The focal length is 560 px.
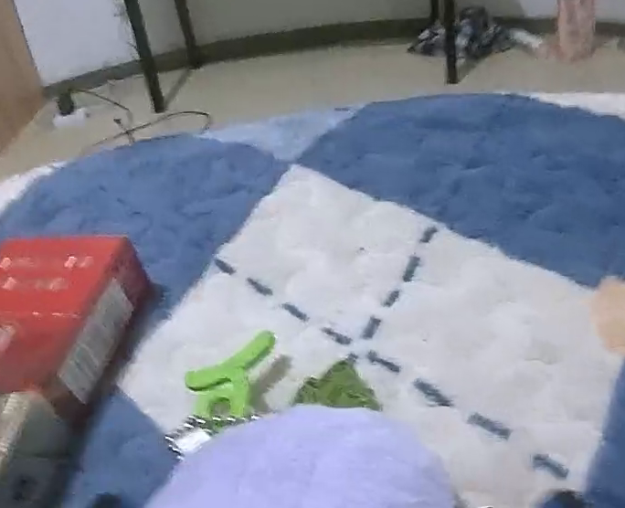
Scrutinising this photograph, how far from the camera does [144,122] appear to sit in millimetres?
1728

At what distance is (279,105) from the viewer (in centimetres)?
165.8

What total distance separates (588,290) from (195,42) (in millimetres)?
2000

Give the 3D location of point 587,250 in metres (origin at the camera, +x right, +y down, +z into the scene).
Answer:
(0.109, -0.004, 0.208)

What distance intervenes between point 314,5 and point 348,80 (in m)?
0.433

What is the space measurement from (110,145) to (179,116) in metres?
0.235

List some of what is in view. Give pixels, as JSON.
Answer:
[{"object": "green clip", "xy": [231, 370]}, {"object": "green packet", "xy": [341, 388]}]

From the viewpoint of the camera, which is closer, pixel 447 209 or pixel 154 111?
pixel 447 209

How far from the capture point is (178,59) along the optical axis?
2004 millimetres

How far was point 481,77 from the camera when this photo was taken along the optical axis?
5.382 feet

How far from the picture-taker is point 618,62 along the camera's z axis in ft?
5.459

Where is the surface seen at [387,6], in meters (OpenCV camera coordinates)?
(0.264, -0.914, 1.930)

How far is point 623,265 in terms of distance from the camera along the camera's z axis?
7.87 inches

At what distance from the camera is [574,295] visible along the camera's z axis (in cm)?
19.4

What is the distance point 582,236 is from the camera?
0.705 ft

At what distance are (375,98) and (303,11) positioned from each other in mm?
599
